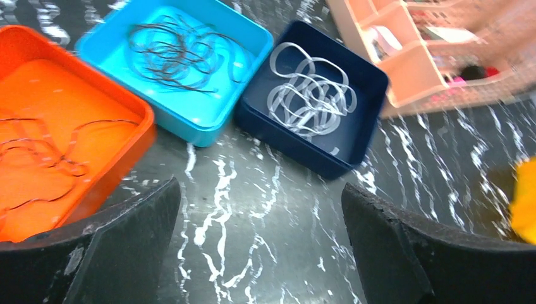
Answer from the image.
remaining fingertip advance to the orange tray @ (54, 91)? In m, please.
Estimated 0.191 m.
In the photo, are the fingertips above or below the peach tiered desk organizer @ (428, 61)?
The fingertips appear below the peach tiered desk organizer @ (428, 61) in the photo.
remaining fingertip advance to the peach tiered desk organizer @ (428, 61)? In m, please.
Estimated 0.299 m.
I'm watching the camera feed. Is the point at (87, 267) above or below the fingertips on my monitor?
In the photo, the point at (87, 267) is below the fingertips.
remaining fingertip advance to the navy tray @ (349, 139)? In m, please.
Estimated 0.212 m.
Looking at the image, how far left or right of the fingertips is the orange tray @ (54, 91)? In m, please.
I'd say 0.255 m left.
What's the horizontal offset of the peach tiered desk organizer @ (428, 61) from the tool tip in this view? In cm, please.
I'd say 26.0 cm right.
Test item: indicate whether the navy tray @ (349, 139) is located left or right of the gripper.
Right, that's it.
